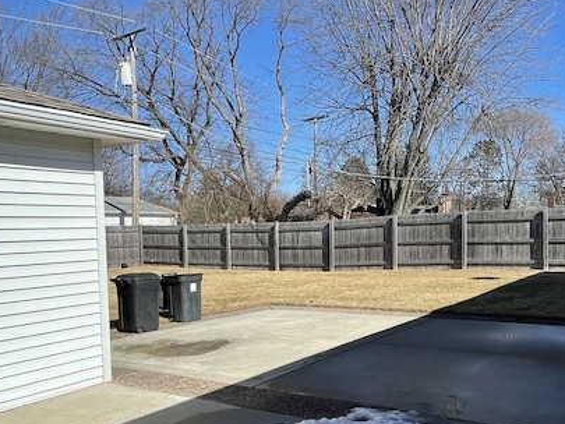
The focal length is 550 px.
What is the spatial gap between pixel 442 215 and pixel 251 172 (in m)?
17.6

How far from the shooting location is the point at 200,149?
3466 cm

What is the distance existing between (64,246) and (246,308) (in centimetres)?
586

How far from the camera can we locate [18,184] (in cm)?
537

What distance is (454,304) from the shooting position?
33.0ft

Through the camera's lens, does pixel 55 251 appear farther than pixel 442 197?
No

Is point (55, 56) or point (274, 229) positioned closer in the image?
point (274, 229)

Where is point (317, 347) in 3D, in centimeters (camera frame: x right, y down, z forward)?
(45, 176, 704)

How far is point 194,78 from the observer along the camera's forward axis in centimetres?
3462

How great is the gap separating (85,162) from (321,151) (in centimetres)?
2447

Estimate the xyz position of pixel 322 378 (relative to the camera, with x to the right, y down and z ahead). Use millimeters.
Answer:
(414, 1699, 5517)

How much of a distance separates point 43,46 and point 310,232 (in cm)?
2076

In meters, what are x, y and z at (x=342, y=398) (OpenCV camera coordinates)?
(0.54, 1.67, 4.82)

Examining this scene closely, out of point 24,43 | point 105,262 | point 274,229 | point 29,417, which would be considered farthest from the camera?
point 24,43

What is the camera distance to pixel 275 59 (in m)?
33.7

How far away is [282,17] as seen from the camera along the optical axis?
3222 centimetres

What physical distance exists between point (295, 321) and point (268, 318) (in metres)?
0.65

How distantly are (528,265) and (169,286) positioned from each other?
11.3m

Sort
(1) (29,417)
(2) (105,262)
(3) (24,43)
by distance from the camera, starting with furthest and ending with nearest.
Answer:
(3) (24,43) → (2) (105,262) → (1) (29,417)

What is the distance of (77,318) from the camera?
574cm

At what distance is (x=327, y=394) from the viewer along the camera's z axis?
4.97 m

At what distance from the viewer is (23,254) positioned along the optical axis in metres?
5.35
